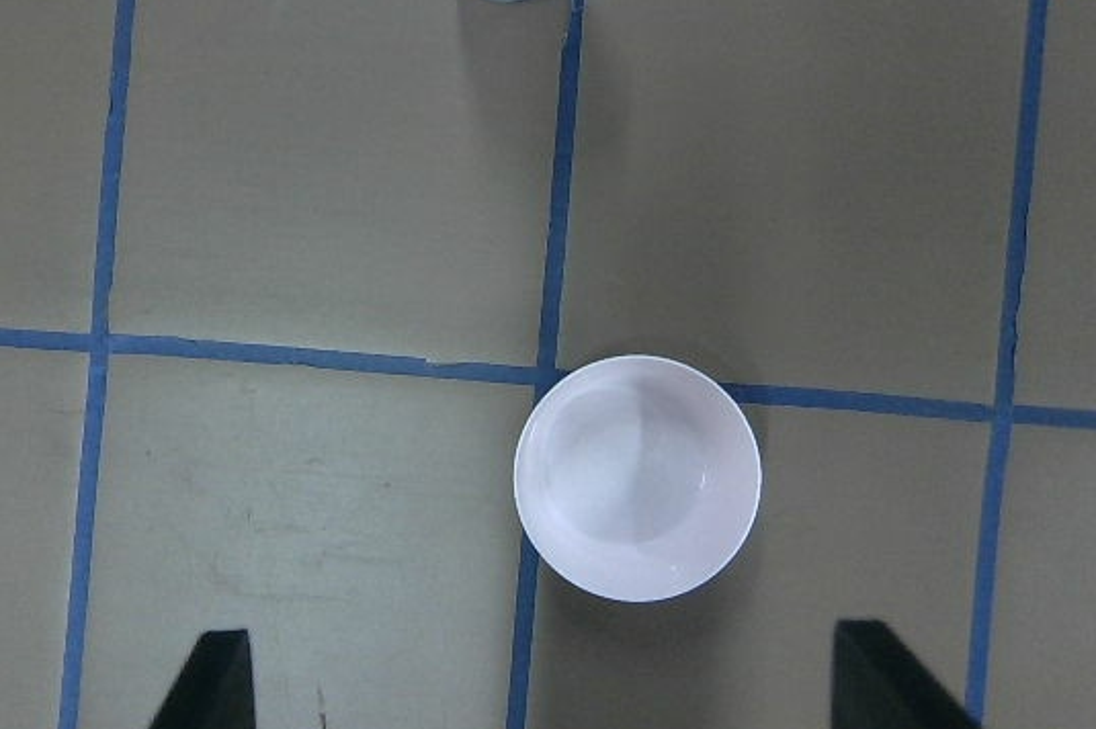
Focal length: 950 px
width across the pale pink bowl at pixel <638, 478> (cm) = 12
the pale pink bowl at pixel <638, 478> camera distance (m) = 0.50
